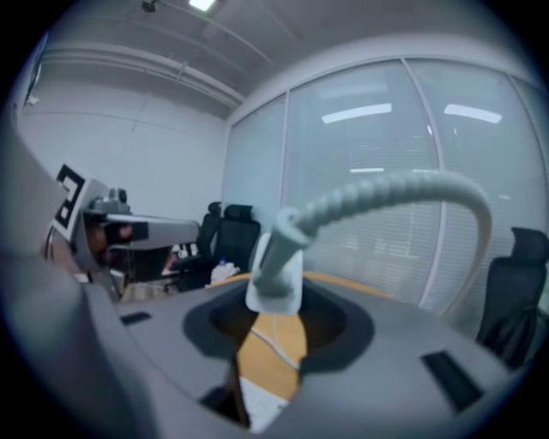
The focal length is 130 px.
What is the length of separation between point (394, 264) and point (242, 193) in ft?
4.80

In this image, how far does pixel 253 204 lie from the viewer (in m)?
1.30

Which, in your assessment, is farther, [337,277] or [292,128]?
[292,128]

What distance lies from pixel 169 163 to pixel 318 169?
5.892ft

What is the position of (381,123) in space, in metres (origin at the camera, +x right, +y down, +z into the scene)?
(0.633, -0.574, 0.559)

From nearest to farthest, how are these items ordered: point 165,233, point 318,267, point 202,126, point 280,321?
point 165,233 < point 280,321 < point 318,267 < point 202,126

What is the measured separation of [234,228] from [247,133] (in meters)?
1.16

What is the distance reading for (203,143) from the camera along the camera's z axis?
1609mm

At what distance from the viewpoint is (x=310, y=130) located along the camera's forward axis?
0.89 m

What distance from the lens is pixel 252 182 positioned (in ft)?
4.31

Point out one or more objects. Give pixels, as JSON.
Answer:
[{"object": "strip", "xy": [262, 404]}, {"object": "charger", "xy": [276, 276]}]

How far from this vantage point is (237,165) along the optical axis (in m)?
1.51

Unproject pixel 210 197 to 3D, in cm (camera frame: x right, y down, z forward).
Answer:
(-99.6, -27.9, 177.0)

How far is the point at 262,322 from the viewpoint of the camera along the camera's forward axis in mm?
365

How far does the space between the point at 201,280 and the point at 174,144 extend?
1.74 meters

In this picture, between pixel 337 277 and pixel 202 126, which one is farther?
pixel 202 126

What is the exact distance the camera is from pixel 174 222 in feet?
0.38

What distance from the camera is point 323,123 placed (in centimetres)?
81.3
